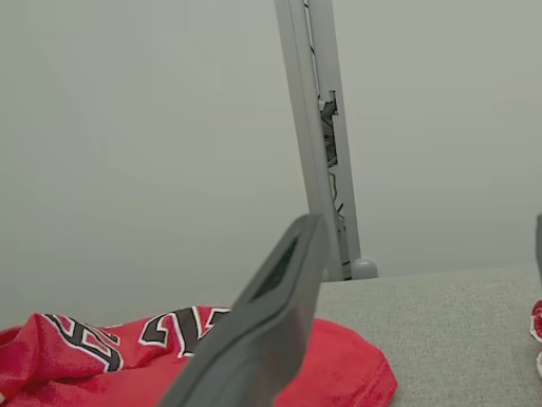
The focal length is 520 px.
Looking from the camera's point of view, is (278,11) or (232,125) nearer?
(278,11)

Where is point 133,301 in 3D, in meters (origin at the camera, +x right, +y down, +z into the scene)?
(-0.200, 0.149, 0.890)

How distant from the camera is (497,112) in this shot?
673mm

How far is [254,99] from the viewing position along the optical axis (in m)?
0.736

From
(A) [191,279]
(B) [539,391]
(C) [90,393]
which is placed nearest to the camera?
(B) [539,391]

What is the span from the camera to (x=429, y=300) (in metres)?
0.431

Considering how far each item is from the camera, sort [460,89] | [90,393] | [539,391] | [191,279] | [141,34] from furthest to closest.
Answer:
[191,279], [141,34], [460,89], [90,393], [539,391]

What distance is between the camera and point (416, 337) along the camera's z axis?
0.378m

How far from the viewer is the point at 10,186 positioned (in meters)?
0.858

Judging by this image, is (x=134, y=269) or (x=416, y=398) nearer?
(x=416, y=398)

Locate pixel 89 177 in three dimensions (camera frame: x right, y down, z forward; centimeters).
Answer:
(-24.5, -3.9, 82.7)

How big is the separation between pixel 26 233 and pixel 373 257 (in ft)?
1.653

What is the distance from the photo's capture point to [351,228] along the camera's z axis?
0.790m

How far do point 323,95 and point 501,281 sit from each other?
0.380m

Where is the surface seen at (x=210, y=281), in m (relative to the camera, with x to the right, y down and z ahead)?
(-0.086, 0.117, 0.851)

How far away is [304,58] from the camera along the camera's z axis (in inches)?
27.85

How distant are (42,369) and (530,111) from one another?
2.008ft

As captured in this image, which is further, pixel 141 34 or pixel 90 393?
pixel 141 34

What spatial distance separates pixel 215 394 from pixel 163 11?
715 millimetres

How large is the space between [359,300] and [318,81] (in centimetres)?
36.4

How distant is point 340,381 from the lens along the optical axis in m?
0.310

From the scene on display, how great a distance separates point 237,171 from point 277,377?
2.301 feet

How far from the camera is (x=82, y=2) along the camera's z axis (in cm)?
73.9
